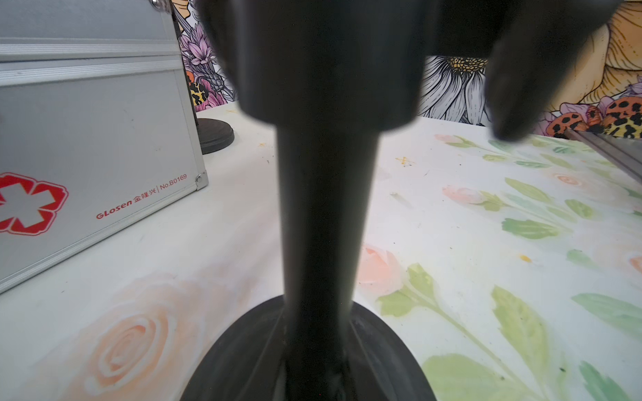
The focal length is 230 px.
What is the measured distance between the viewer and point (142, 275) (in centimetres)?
16.1

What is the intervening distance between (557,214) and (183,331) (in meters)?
0.349

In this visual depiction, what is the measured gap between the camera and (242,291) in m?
0.157

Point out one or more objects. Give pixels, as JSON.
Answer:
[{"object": "slim black pole", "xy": [321, 206]}]

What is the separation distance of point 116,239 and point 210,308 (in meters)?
0.109

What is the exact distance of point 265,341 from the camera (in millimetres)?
125

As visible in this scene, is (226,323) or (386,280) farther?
(386,280)

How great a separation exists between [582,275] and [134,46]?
14.53 inches

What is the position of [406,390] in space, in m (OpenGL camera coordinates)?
(0.040, -0.083, -0.113)

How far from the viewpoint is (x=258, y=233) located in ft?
0.661

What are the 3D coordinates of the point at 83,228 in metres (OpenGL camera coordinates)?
(-0.174, -0.019, -0.166)

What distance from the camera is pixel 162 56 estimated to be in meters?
0.176

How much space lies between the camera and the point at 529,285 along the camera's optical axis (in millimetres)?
174

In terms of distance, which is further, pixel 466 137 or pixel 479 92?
pixel 479 92

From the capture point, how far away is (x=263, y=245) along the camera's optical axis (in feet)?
0.624

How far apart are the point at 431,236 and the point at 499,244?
57mm

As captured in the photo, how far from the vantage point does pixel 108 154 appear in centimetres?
16.5

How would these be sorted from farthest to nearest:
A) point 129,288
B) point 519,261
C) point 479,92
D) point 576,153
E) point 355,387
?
1. point 479,92
2. point 576,153
3. point 519,261
4. point 129,288
5. point 355,387
